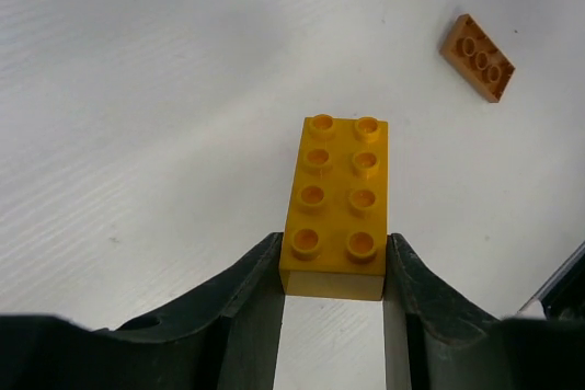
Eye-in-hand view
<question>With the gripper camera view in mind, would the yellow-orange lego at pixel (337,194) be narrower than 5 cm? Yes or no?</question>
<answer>Yes</answer>
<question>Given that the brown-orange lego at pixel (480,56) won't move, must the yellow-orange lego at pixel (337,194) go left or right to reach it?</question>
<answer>Right</answer>
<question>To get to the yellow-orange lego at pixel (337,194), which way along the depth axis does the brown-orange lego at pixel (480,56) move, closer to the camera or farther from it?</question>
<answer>Closer</answer>
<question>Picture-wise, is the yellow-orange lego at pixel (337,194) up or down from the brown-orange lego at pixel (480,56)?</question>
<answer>Down</answer>
